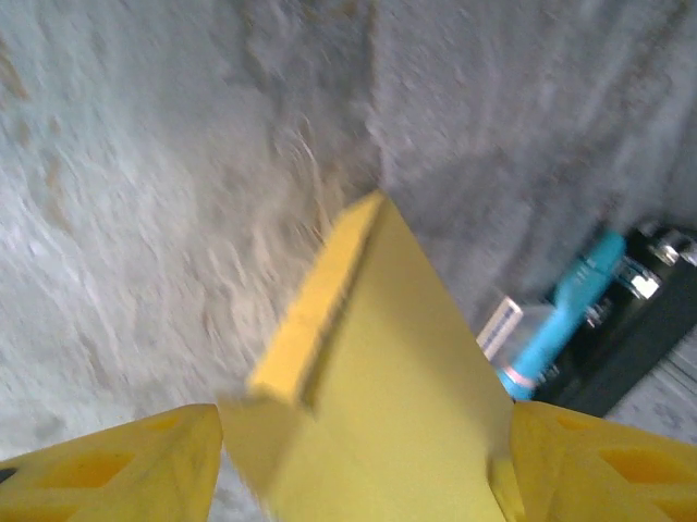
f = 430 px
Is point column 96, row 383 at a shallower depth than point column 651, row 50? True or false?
True

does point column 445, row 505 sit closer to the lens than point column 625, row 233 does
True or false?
True

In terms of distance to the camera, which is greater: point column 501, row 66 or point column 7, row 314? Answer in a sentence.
Point column 501, row 66, it's more distant.

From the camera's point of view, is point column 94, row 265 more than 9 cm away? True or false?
True

